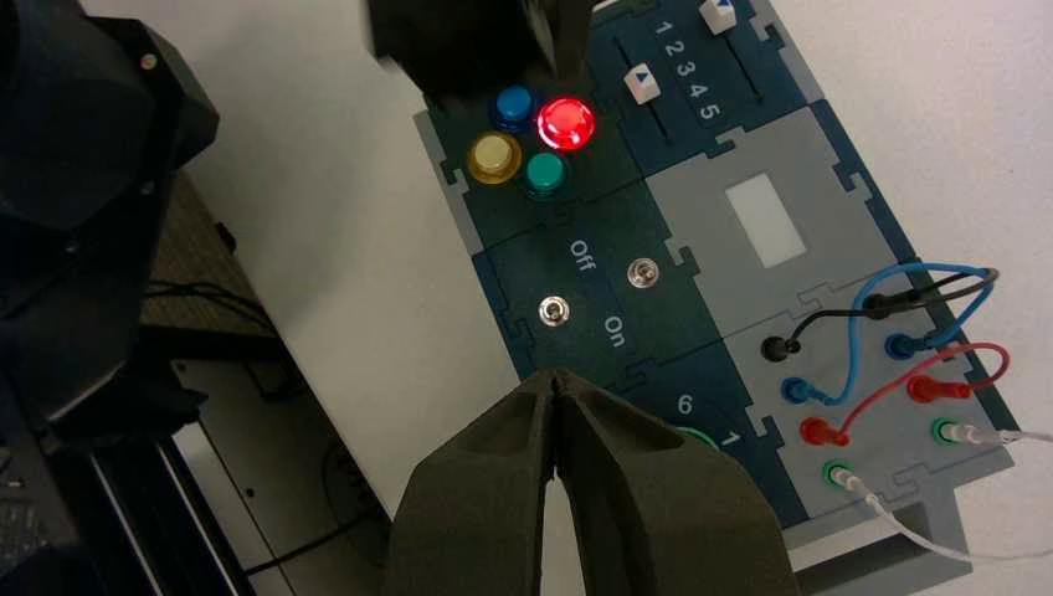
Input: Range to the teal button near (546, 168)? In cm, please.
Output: Approx. 29.9 cm.
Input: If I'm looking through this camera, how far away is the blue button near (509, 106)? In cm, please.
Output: Approx. 30.8 cm.
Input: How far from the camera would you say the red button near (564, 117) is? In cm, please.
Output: Approx. 30.2 cm.
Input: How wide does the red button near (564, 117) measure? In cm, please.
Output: Approx. 3.3 cm.
